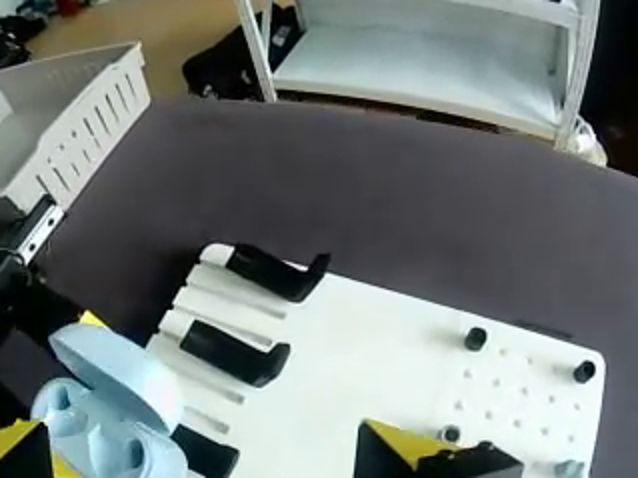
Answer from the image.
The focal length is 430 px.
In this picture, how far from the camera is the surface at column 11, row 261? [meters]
The camera is 0.140 m from the surface at column 11, row 261.
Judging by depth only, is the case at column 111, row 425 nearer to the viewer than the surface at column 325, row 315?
yes
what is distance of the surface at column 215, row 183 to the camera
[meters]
Estimated at 0.361 m.
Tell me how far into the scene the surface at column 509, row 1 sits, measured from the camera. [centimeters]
The camera is 98.8 cm from the surface at column 509, row 1.
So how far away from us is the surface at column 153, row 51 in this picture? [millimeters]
Close to 2255 mm.
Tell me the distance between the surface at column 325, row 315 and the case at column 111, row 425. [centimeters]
It comes to 17.7 cm.
